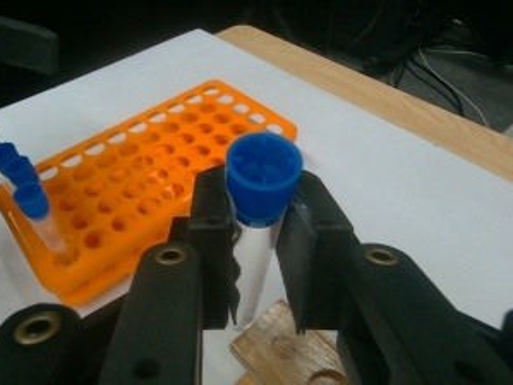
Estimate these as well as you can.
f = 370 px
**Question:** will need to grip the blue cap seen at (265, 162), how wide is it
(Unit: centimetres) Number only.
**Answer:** 1.2

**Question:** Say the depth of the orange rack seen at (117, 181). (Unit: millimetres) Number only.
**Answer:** 313

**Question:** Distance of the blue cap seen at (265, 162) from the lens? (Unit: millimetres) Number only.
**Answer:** 72

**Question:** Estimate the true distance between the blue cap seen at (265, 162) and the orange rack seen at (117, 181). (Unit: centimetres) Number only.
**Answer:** 25.8

